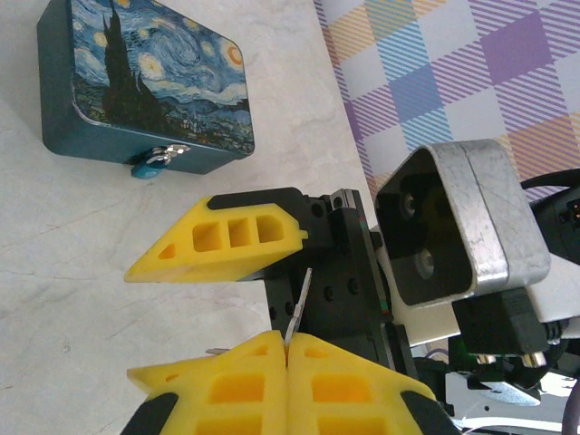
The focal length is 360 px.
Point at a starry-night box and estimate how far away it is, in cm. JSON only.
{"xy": [154, 82], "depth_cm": 28.8}
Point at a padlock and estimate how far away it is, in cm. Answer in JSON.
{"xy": [150, 166], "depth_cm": 32.4}
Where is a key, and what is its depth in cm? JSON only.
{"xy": [301, 303], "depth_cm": 15.7}
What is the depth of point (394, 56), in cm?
72.0
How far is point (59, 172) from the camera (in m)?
0.290
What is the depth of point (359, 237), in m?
0.146
